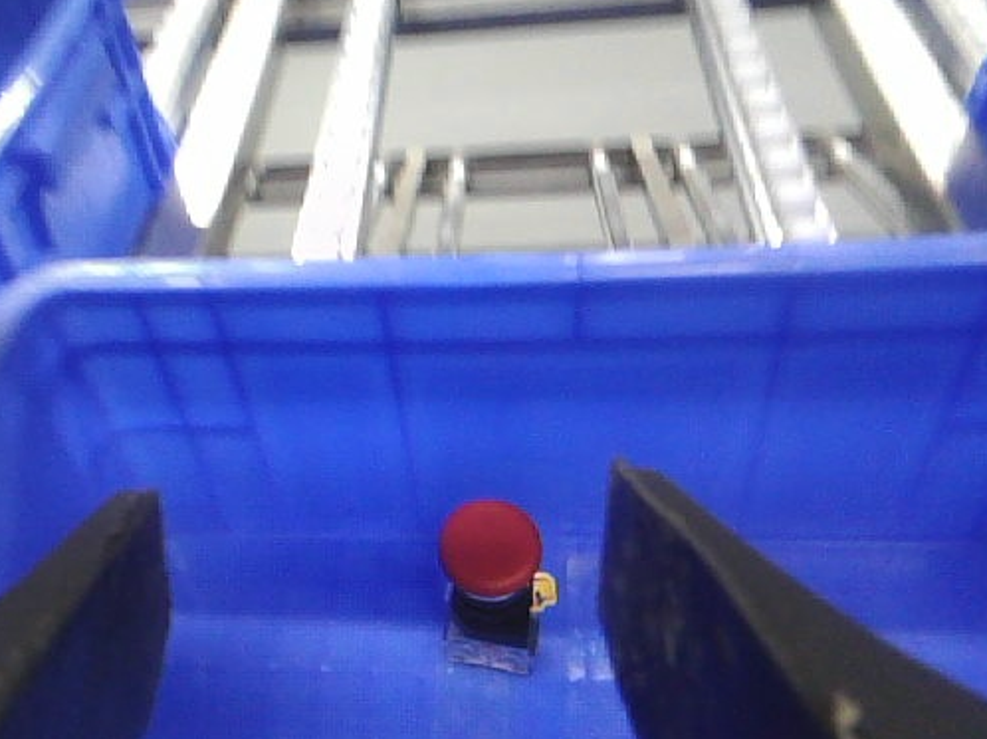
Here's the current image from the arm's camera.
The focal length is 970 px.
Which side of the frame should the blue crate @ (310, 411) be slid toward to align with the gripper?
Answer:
right
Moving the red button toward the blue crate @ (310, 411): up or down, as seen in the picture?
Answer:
up
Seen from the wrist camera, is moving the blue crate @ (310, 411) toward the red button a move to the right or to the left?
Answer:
right
